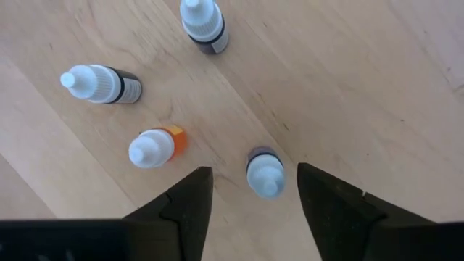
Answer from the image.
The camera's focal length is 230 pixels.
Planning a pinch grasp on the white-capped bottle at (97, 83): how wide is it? 17 mm
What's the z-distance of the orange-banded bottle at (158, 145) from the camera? 100 mm
